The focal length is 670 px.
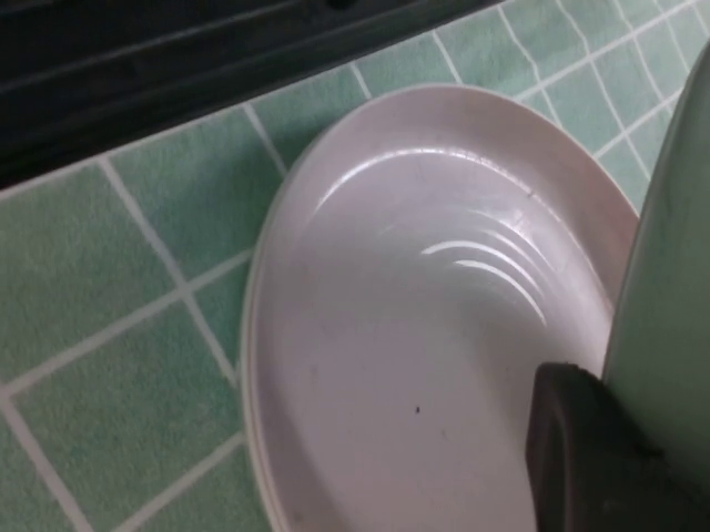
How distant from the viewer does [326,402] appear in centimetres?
18.0

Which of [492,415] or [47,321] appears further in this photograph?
[492,415]

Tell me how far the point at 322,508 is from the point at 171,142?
0.102 metres

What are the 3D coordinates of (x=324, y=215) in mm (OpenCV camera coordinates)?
(-7, -17, 196)

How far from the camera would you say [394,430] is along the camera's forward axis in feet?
0.629

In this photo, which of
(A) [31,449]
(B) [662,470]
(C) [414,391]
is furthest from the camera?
(C) [414,391]

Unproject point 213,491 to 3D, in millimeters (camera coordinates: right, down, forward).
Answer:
(-32, 52, 161)

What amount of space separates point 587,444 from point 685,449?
2.2cm

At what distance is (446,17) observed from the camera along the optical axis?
259 mm

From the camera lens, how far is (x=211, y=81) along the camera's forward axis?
0.185m

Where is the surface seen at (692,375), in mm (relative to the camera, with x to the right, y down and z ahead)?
(52, 15, 103)

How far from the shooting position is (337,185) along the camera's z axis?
202mm

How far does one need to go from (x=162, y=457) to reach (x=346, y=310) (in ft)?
0.209

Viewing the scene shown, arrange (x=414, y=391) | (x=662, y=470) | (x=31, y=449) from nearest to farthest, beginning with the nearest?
(x=662, y=470), (x=31, y=449), (x=414, y=391)

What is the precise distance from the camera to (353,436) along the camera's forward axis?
0.183 meters

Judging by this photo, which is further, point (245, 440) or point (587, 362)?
point (587, 362)

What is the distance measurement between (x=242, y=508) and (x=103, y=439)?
3.8cm

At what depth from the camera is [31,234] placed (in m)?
0.152

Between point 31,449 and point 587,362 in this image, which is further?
point 587,362

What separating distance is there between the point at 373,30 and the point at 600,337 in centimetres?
14.0

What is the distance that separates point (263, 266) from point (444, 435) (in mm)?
78

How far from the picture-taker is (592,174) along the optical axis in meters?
0.254

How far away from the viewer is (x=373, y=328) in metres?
0.196
